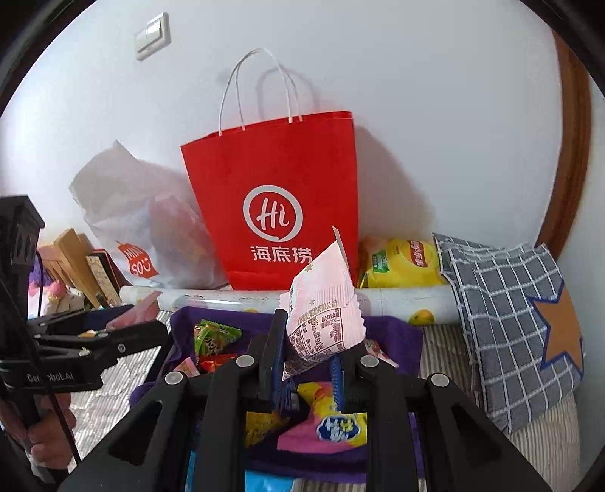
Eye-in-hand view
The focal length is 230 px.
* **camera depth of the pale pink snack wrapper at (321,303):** 3 in.
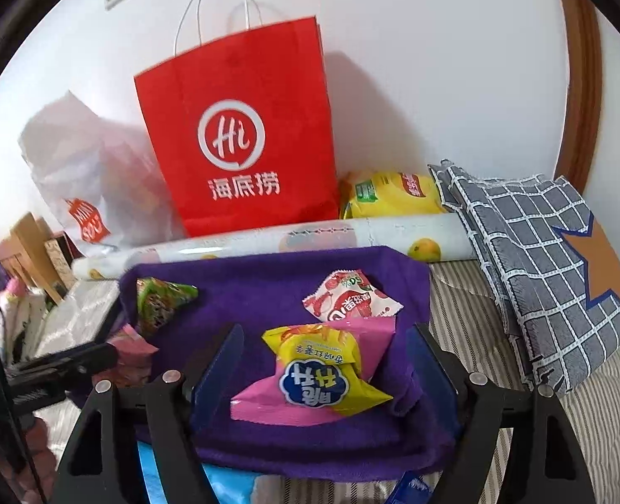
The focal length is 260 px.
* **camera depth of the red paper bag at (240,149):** 11 in.
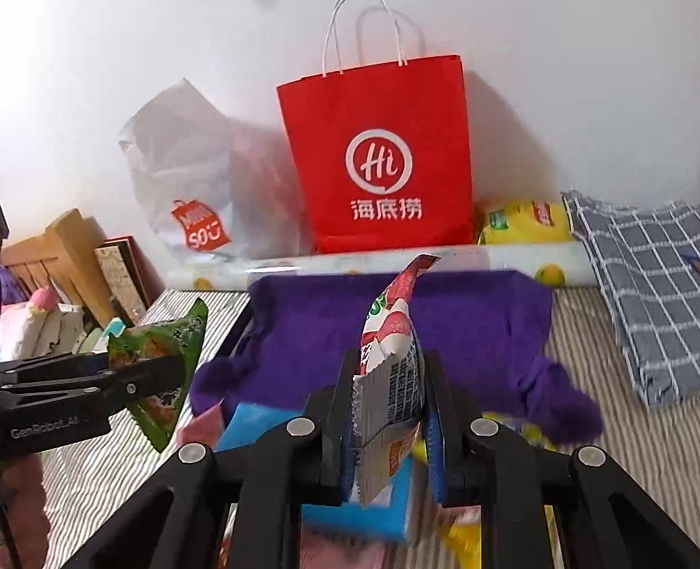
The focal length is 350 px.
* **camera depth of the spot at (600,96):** 14 in.
